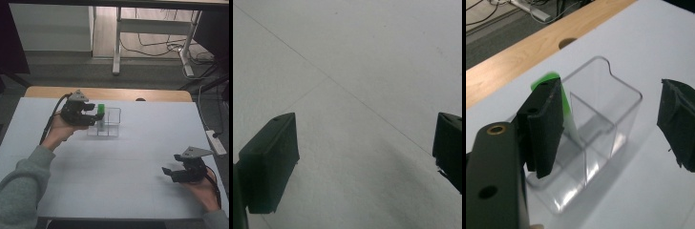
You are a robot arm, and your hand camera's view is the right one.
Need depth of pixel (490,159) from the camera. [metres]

0.065 metres

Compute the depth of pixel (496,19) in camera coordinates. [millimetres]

1655 millimetres

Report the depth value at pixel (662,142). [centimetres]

26.2 centimetres

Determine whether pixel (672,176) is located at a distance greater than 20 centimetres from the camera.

yes

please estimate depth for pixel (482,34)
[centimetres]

153.1 centimetres

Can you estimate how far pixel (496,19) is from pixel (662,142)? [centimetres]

176.3 centimetres

